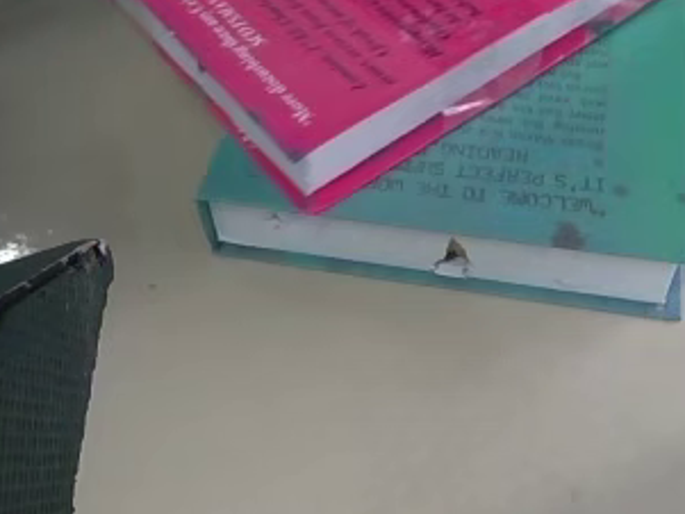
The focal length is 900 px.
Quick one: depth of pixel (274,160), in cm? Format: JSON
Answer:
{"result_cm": 29.2}
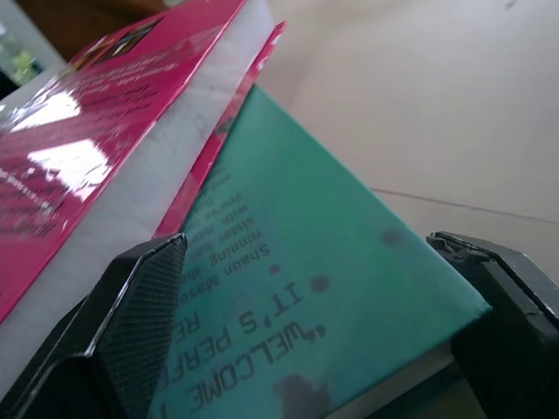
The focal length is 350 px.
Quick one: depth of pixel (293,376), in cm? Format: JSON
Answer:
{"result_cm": 7.2}
